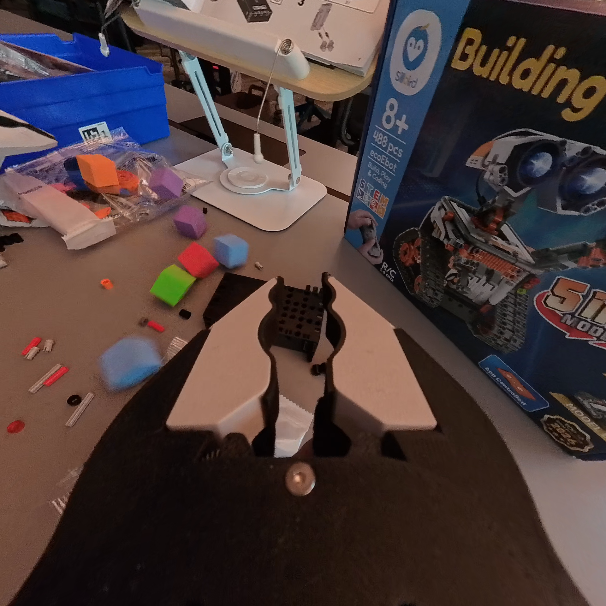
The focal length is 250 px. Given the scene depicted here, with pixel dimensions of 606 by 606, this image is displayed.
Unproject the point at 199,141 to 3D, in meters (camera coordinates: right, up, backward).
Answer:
(-0.197, 0.309, -0.485)

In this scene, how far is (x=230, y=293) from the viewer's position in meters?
0.241

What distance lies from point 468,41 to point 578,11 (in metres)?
0.053

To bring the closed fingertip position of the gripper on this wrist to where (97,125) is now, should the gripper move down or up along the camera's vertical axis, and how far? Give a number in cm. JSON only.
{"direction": "up", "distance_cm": 24.5}

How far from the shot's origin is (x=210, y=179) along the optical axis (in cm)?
39.9

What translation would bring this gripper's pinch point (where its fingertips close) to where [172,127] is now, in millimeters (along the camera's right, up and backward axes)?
(-261, 336, -355)

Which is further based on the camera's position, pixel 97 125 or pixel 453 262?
pixel 97 125

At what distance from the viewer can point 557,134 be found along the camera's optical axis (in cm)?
14.1

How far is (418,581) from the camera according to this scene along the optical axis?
3.8 centimetres

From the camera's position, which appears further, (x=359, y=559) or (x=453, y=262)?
(x=453, y=262)

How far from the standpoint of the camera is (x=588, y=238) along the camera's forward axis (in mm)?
146

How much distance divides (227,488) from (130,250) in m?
0.318

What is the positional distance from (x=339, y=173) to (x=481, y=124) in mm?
337

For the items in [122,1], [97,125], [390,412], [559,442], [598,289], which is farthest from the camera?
[97,125]

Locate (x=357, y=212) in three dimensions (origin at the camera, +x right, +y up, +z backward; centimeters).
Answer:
(6.6, 11.0, -31.0)

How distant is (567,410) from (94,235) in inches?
18.19

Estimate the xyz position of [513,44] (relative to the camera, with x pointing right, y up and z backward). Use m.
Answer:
(0.117, 0.144, -0.142)

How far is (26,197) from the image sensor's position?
10.37 inches

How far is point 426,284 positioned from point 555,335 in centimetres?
10.6

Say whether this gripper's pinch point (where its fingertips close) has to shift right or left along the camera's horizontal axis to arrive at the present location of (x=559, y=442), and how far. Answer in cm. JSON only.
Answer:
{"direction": "right", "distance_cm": 21.3}

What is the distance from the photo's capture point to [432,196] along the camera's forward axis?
21.7cm

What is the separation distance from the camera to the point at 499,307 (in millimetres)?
207

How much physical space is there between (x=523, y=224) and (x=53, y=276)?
1.340ft

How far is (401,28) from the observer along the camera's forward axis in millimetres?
187

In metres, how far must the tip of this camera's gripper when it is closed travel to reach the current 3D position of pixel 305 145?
0.501

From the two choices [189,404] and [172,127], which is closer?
[189,404]

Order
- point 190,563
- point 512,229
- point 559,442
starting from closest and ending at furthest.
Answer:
point 190,563 → point 512,229 → point 559,442
